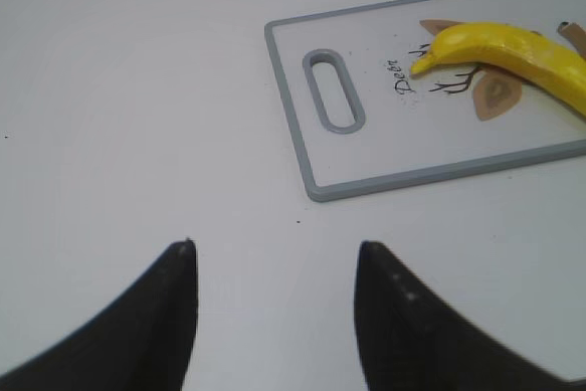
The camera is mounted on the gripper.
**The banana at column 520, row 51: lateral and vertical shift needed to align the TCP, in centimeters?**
right: 21.4 cm, up: 0.1 cm

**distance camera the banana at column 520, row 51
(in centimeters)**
42.8 cm

